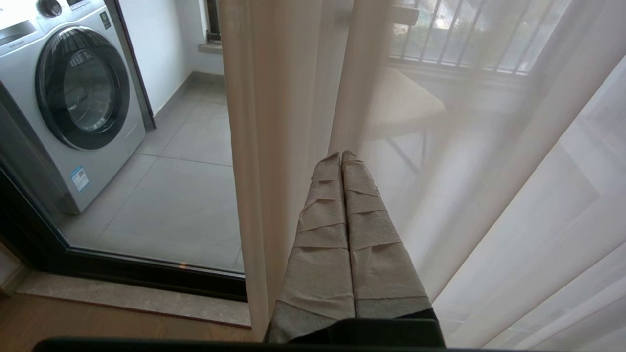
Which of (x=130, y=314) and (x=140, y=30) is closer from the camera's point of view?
(x=130, y=314)

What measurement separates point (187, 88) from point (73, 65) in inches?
37.72

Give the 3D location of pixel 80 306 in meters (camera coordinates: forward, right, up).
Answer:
(1.106, -0.822, -0.438)

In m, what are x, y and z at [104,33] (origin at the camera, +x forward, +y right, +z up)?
(1.314, -0.883, 0.623)

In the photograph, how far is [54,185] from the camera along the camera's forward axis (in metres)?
1.210

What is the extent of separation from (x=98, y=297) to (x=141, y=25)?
4.271 feet

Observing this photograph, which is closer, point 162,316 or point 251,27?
point 251,27

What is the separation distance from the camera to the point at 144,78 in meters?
1.670

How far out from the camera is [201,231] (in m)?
1.406

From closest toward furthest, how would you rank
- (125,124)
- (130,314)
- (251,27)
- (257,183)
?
(251,27), (257,183), (130,314), (125,124)

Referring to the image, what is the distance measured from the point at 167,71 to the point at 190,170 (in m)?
0.700

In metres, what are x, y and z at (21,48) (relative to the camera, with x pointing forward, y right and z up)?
(1.001, -0.935, 0.424)

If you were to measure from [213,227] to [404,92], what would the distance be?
118.7 cm

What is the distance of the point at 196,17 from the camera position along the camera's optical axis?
2.007 meters

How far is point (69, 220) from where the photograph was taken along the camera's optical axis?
1340 millimetres

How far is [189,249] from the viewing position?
1.336 metres

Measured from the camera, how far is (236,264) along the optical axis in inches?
51.07

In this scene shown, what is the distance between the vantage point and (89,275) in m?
1.181

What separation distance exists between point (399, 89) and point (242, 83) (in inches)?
8.43

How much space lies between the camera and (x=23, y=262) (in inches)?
44.89

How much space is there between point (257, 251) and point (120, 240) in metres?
1.032

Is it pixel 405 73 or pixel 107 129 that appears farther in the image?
pixel 107 129

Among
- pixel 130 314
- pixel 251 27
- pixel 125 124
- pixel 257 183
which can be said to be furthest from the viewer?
pixel 125 124
